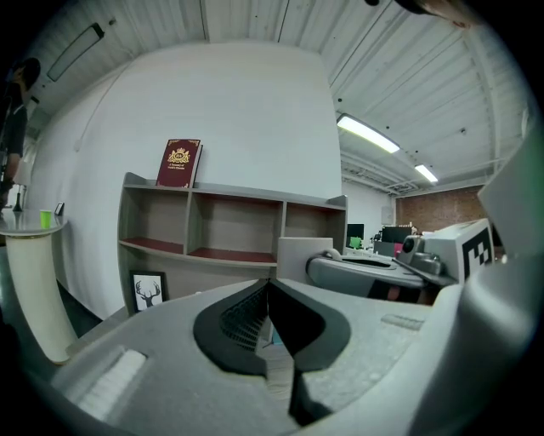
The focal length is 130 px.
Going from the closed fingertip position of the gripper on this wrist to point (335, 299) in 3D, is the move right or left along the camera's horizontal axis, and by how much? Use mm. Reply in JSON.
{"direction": "right", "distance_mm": 33}

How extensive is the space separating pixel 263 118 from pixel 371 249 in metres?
2.69

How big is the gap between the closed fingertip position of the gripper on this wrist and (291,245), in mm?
42

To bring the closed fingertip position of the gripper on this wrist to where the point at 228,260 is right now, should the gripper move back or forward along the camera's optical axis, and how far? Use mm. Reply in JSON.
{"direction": "forward", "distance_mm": 268}

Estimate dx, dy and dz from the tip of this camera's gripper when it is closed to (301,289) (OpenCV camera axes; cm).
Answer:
(1.5, 0.1, -2.3)

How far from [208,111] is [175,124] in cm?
18.0

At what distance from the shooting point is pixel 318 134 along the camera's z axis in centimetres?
59.6

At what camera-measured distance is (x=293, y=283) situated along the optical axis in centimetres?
9.6

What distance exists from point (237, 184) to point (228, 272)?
0.37 m

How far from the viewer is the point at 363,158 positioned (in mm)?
2364

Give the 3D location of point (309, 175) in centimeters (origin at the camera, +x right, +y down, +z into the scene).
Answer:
(18.3, -19.2, 57.3)

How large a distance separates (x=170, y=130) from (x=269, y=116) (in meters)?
0.50

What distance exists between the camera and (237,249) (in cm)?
50.7

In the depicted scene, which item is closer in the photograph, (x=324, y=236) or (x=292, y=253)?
(x=292, y=253)

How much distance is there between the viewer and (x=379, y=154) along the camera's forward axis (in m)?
2.13

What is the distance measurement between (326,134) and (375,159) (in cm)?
285.5

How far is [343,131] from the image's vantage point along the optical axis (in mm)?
1828

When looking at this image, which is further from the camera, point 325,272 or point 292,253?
point 292,253

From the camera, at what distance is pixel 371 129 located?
1.18 m

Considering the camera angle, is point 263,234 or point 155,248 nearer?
point 155,248

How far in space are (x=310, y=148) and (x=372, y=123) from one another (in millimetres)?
2054

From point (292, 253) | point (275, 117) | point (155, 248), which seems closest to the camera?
point (292, 253)

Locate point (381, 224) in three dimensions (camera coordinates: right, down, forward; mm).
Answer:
(3776, 263, 3590)

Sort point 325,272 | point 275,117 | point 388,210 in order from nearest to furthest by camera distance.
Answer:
1. point 325,272
2. point 275,117
3. point 388,210

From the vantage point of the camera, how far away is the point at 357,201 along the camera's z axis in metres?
3.42

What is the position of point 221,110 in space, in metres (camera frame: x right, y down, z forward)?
(-0.248, -0.536, 0.513)

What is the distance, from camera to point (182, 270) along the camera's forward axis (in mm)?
460
